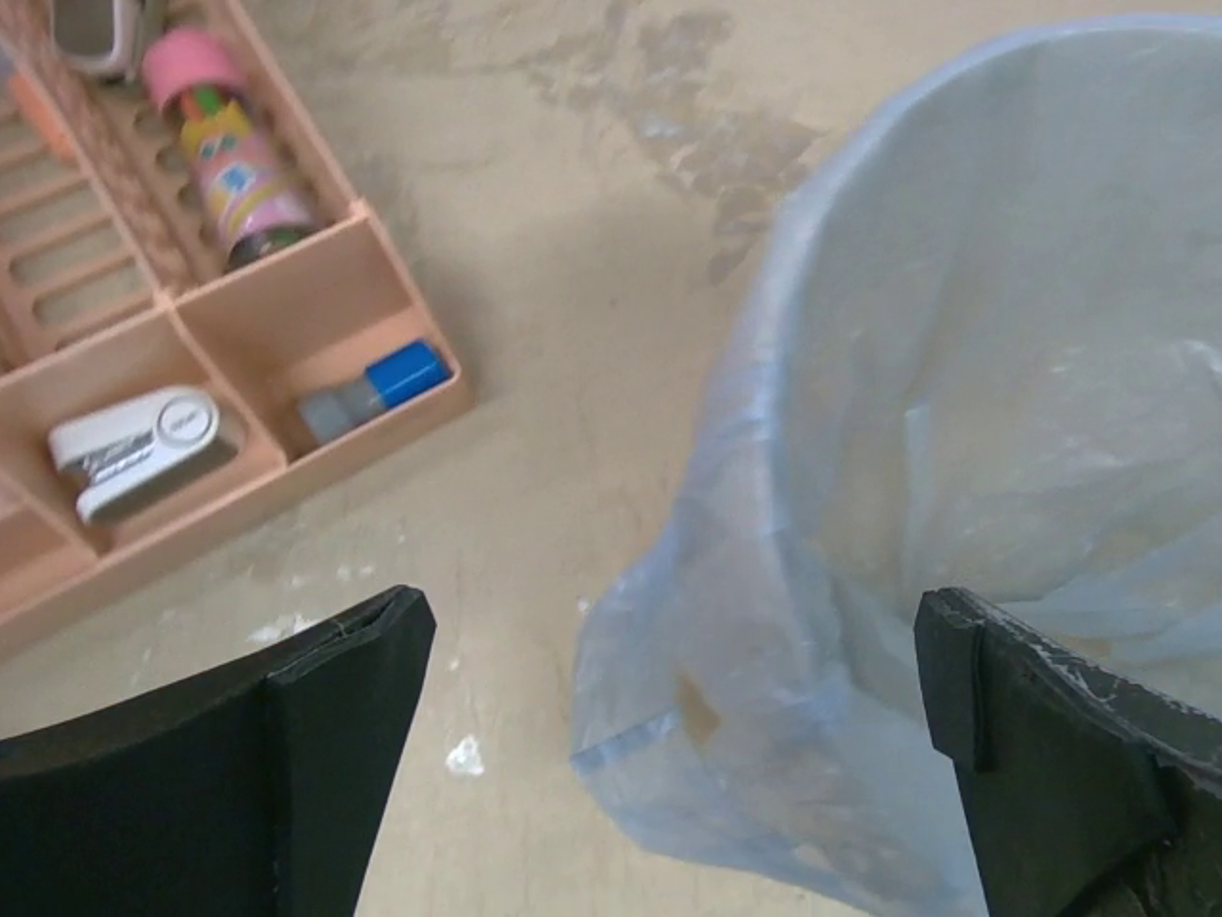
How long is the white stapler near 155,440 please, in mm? 63 mm end to end.
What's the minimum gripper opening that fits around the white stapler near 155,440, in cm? Close to 4.0 cm.
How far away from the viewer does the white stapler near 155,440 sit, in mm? Around 331 mm.
